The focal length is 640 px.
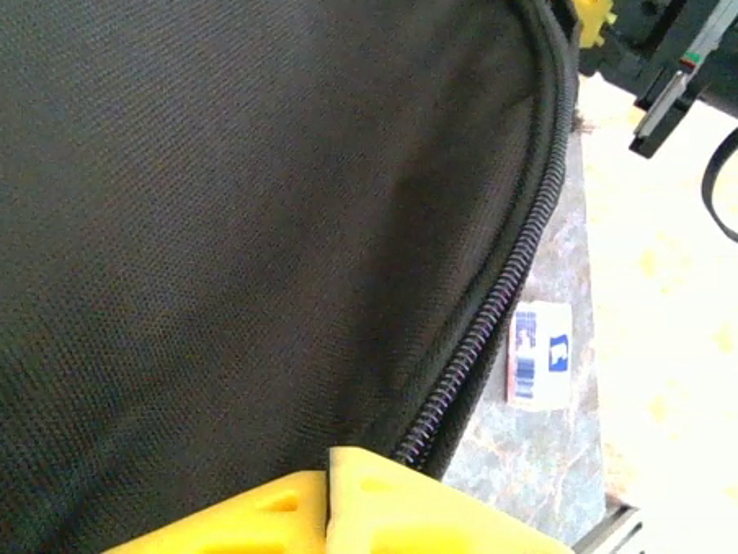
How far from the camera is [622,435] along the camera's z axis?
66.4cm

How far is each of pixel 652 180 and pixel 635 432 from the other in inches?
9.68

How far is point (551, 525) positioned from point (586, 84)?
0.420m

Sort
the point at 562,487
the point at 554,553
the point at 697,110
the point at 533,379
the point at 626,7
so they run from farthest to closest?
1. the point at 697,110
2. the point at 562,487
3. the point at 533,379
4. the point at 626,7
5. the point at 554,553

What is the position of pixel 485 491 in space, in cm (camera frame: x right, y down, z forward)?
(8.0, 14.8, 45.8)

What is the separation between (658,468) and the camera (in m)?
0.647

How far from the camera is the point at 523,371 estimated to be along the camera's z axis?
470 mm

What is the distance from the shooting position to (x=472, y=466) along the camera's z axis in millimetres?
446

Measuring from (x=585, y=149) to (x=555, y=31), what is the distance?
45.7cm

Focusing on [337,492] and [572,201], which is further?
[572,201]

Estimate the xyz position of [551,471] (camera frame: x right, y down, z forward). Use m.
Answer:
(0.145, 0.155, 0.532)

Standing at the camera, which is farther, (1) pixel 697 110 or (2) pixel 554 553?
(1) pixel 697 110

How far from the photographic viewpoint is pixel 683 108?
0.800 feet

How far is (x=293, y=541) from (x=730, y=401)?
0.631 meters

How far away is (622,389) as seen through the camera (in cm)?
65.9

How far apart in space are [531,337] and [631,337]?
0.231 meters

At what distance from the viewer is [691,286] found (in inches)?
24.12

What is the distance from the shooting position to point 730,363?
59.8 cm

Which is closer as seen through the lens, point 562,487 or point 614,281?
point 562,487

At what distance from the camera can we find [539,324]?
46.9 cm

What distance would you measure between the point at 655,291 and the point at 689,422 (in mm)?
124

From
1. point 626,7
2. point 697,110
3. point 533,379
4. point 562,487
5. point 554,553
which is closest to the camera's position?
point 554,553

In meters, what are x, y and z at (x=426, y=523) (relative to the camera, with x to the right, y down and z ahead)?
(0.006, 0.027, 0.073)
